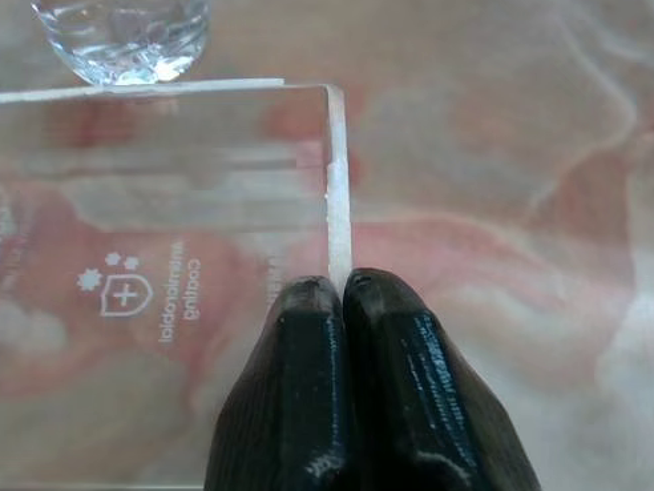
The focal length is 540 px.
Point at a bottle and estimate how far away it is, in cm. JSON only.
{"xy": [120, 0], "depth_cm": 15.2}
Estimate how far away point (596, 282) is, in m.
0.127
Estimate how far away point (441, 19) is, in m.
0.197
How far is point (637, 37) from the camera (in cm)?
18.2
